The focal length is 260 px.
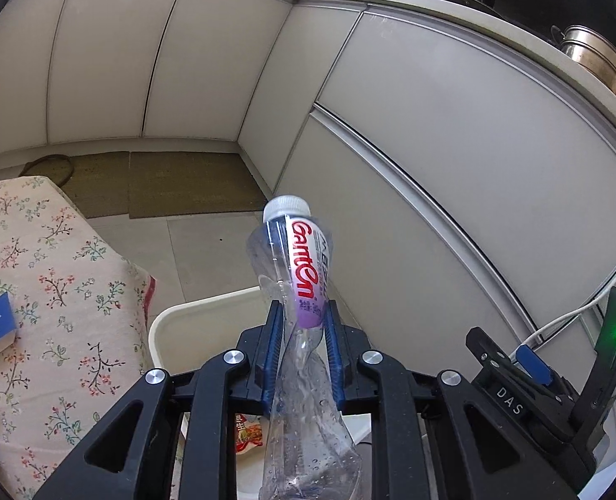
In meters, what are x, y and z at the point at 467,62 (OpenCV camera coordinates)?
(0.277, -0.322, 0.292)

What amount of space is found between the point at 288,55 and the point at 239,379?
89.4cm

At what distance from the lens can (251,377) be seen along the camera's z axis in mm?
72

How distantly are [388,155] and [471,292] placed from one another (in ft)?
0.97

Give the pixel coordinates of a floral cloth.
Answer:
[55, 290]

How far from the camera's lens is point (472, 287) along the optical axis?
1.186 feet

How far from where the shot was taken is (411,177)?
43.2cm

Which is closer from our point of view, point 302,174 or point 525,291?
point 525,291

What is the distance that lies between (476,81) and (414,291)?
402mm

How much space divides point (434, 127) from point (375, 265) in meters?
0.30

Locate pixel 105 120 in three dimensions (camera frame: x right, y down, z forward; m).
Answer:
(-0.700, -0.445, 0.602)

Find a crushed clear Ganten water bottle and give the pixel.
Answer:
(302, 273)

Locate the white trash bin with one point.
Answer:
[189, 319]

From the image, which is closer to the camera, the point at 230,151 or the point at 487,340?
the point at 487,340

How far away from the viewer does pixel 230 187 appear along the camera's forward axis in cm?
89.0

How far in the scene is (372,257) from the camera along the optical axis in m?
0.53

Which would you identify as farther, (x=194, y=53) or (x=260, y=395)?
(x=194, y=53)

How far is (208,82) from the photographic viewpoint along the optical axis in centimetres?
72.2

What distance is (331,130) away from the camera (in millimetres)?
568

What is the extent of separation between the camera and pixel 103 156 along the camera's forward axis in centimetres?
69.9
